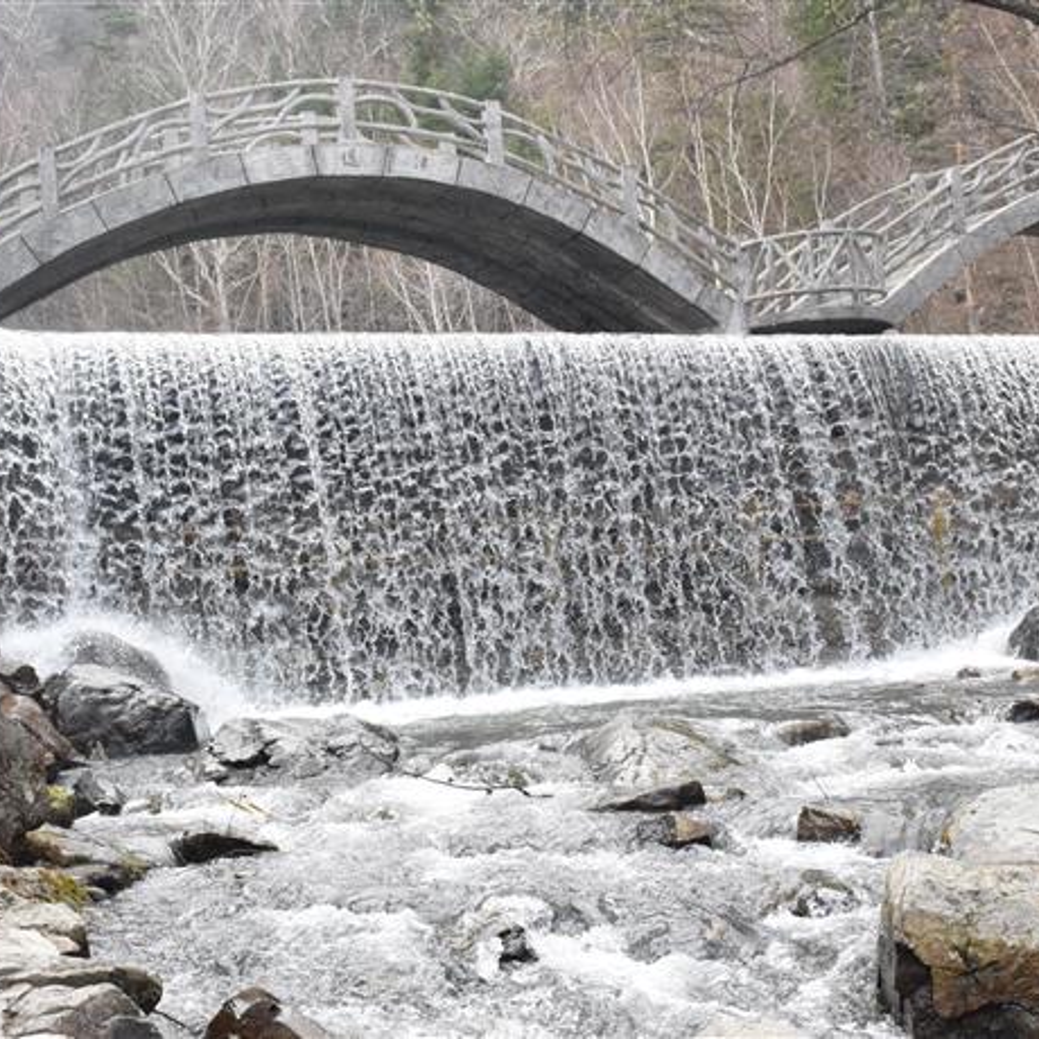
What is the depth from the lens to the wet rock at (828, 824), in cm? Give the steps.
Edge pixels: (795, 823), (862, 825)
Actual size across the view ≈ 29.4 cm
Size in the image = sqrt((862 - 795)^2 + (825 - 823)^2) = 67 px
Focal length ≈ 1540 px
Distance = focal length * actual size / size in the image = 1540 * 29.4 / 67 = 675.8 cm
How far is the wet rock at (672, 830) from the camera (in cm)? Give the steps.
Edge pixels: (635, 834), (718, 827)
Actual size across the view ≈ 37.0 cm
Size in the image = sqrt((718 - 635)^2 + (834 - 827)^2) = 83 px
Distance = focal length * actual size / size in the image = 1540 * 37.0 / 83 = 686.5 cm
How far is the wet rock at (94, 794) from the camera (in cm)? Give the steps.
Edge pixels: (58, 785), (117, 785)
Actual size across the view ≈ 30.1 cm
Size in the image = 117 - 58 = 59 px
Distance = focal length * actual size / size in the image = 1540 * 30.1 / 59 = 785.7 cm
